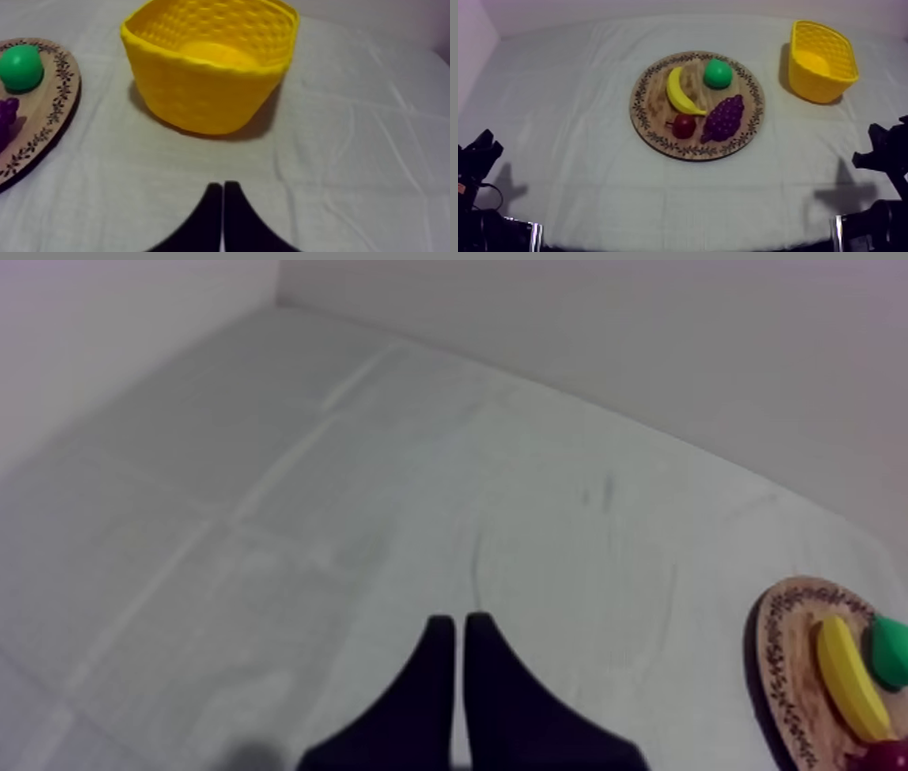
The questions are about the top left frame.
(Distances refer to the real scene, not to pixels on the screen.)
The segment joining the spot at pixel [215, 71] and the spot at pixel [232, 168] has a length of 11.0 centimetres.
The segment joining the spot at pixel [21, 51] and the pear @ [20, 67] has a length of 2.3 centimetres.
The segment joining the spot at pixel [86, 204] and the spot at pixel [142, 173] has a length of 6.6 centimetres.
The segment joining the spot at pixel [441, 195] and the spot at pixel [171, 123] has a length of 36.9 centimetres.
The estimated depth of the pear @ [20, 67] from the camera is 31.6 centimetres.
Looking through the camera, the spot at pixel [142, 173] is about 29.5 centimetres away.
